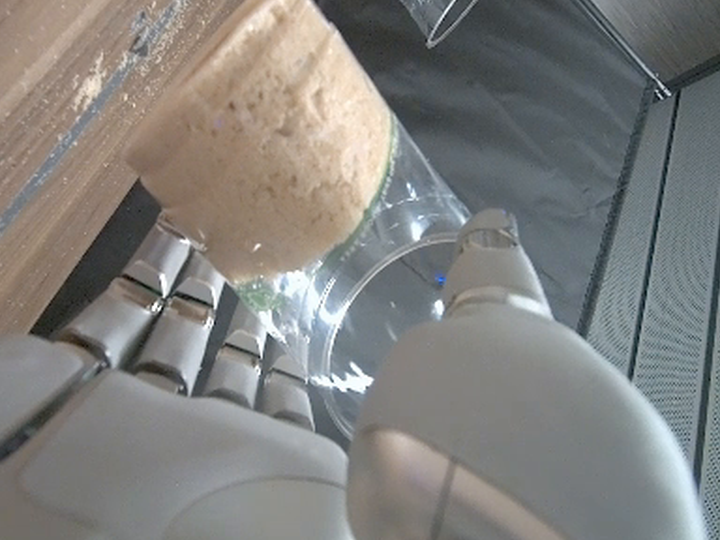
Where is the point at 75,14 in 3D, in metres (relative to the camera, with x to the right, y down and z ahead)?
(-0.131, -0.110, 0.179)

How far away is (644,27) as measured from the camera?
216.0cm

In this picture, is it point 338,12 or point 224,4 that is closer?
point 224,4

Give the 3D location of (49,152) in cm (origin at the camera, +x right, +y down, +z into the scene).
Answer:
(-18.6, -6.6, 22.5)

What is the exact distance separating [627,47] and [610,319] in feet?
3.109

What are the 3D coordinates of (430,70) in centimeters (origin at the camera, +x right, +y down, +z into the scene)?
(12.0, -34.3, 85.5)

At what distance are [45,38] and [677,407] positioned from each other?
178.8 centimetres

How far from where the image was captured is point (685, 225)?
1.867 meters

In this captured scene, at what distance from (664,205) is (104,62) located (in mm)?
2202

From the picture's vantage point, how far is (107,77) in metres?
0.251

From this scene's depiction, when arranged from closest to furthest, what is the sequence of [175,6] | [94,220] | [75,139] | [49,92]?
[49,92] → [75,139] → [175,6] → [94,220]

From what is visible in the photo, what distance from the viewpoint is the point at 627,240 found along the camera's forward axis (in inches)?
78.07

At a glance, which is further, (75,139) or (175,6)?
(175,6)

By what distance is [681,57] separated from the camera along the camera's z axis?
87.96 inches

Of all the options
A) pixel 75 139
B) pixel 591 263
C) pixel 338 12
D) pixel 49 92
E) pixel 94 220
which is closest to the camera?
pixel 49 92

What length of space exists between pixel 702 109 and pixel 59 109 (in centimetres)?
256.2

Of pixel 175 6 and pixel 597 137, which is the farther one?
pixel 597 137

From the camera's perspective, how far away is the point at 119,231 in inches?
19.28

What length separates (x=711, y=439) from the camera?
138.5cm

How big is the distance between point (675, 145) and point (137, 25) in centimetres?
239.1

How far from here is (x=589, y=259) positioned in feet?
3.332

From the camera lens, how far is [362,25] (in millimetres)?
784

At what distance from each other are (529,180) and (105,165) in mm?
830
